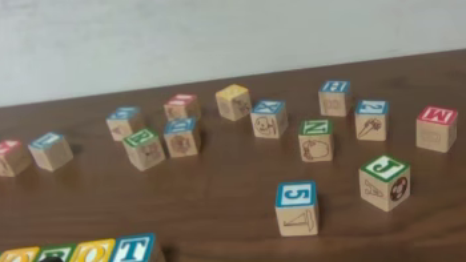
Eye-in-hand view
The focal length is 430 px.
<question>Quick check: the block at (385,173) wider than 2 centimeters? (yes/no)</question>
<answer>yes</answer>
